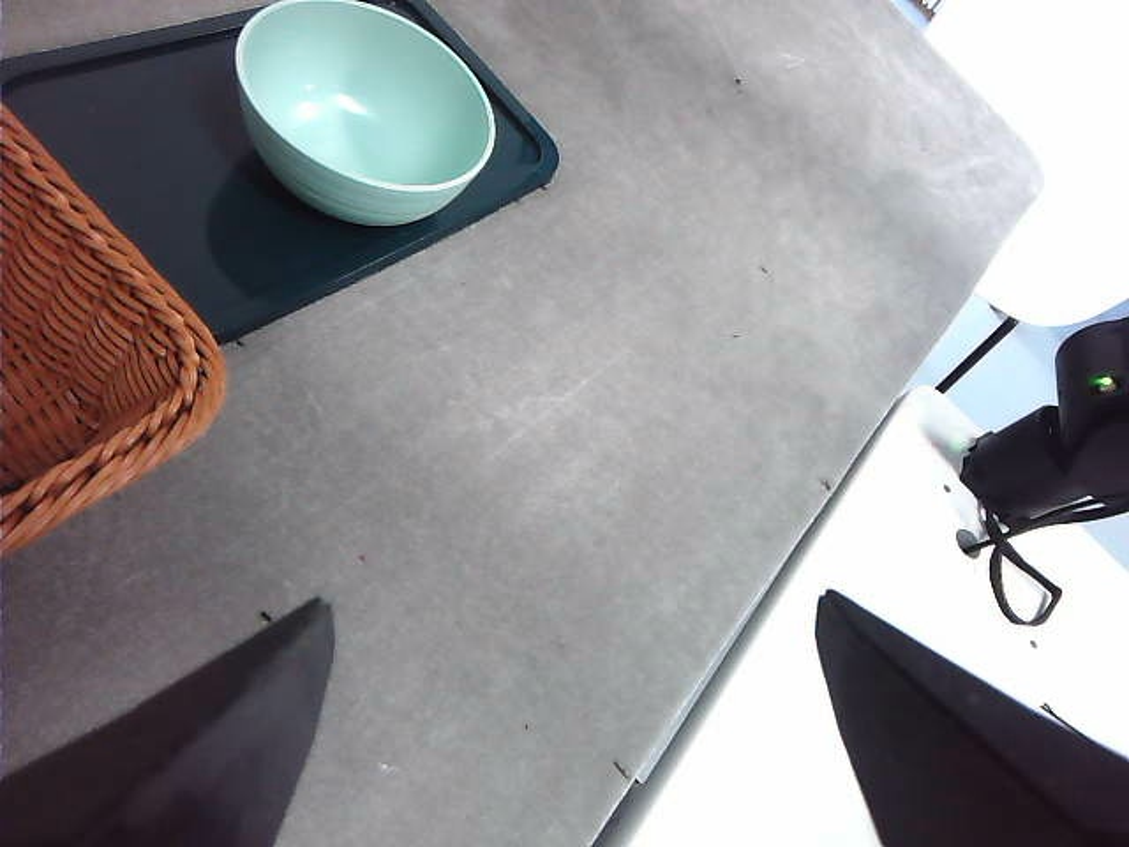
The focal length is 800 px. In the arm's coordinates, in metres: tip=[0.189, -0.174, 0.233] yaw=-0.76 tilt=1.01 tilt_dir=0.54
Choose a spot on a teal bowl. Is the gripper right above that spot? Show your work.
Teal bowl: pixel (367, 112)
Where the gripper would land: (353, 823)
Error right in the image ≈ -0.049 m
Error up in the image ≈ 0.343 m
Image right, in the arm's axes = (cos(yaw), sin(yaw)) = (cos(-0.76), sin(-0.76)) = (0.725, -0.689)
Image up, in the arm's axes = (-sin(yaw), cos(yaw)) = (0.689, 0.725)
Move = error right × image right + error up × image up = -0.049 × (0.725, -0.689) + 0.343 × (0.689, 0.725) = (0.201, 0.282) m
New position = tip + move = (0.189, -0.174) + (0.201, 0.282) = (0.390, 0.108) m
Distance to move = √(0.201² + 0.282²) = 0.346 m
Lined up (within 0.02 m)? 0.346 ≥ 0.02, so no
